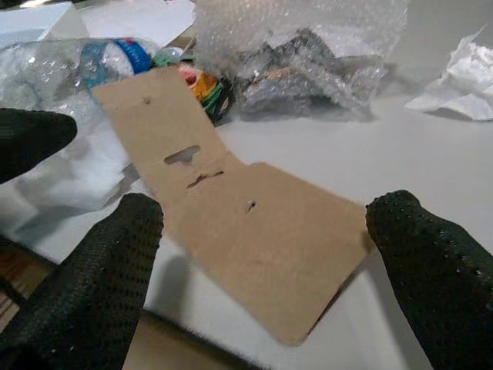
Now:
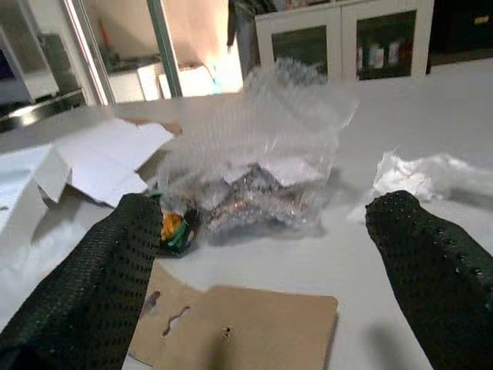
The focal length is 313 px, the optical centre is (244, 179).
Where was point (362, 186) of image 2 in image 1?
[424, 80]
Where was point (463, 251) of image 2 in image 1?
on the gripper
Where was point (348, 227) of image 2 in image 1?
[405, 114]
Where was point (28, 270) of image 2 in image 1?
hidden
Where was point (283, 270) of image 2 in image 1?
[326, 146]
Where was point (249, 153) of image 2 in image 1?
[300, 17]
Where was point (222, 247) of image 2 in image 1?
[255, 122]
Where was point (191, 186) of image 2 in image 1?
[227, 50]
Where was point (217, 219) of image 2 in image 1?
[255, 85]
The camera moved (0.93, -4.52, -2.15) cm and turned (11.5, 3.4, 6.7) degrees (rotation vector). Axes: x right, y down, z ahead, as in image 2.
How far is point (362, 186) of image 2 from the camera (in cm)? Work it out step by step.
Match in image 1: (424, 80)
Lens distortion: small
With the camera's turn undone = (424, 80) rotated by (-11.5, -3.4, -6.7) degrees = (384, 130)
Parallax in y = 130 - 186 = -56 px
Pixels from centre = 130 - 179 = -49 px
Depth = (focal length * move down - pixels from centre * move ahead) / parallax = (313 * (-4.52) - (-49) * (-2.15)) / (-56) = (-1414.76 - 105.35) / (-56) = -1520.11 / (-56) = 27.1 cm
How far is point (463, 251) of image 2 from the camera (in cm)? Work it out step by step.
Match in image 1: it moves with the camera, so can't triangulate
Estimated depth ≈ 6.5 cm
